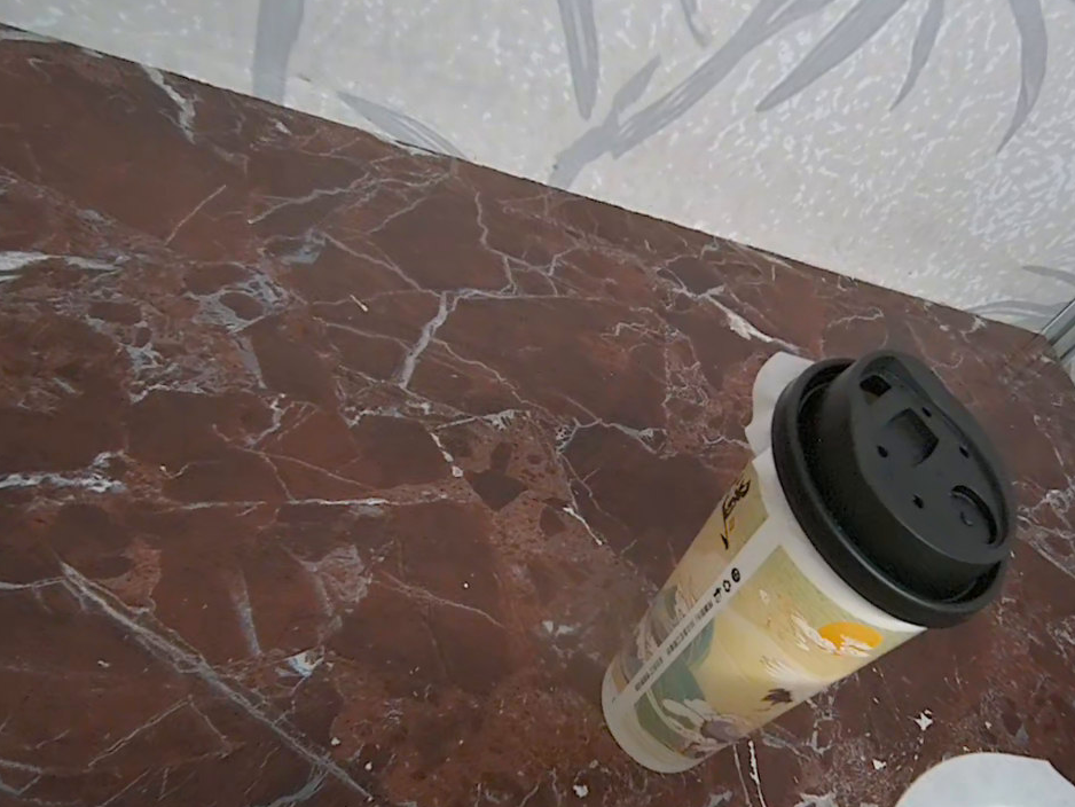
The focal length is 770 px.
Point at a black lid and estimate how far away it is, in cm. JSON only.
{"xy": [886, 462], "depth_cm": 22.6}
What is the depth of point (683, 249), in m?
0.609
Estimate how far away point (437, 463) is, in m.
0.390
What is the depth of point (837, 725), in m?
0.412
